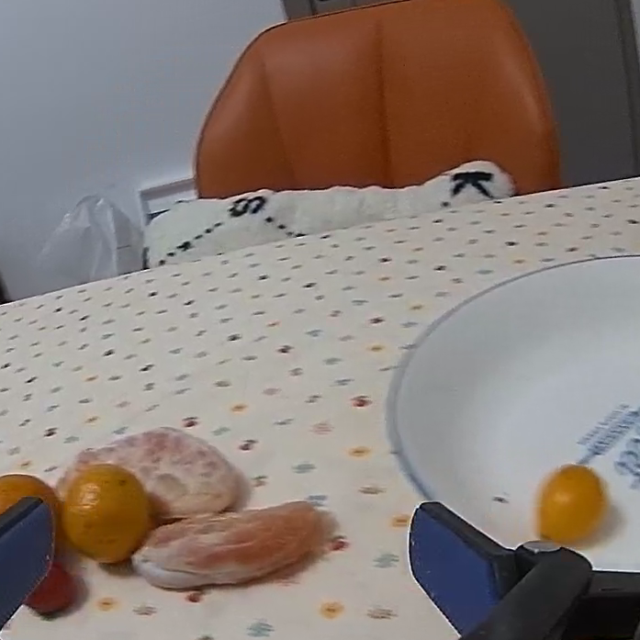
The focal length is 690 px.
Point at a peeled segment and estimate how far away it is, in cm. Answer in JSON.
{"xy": [226, 549], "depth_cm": 23.9}
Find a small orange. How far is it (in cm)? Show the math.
Location: (104, 508)
Opposite edges: (89, 556), (125, 470)
Size in pixels = sqrt((125 - 89)**2 + (556 - 470)**2) = 93 px
True size ~ 3.8 cm
Depth = focal length * true size / size in pixels = 690 * 3.8 / 93 = 28.2 cm
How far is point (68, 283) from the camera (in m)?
1.722
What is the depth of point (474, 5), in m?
0.703
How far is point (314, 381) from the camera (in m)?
0.357
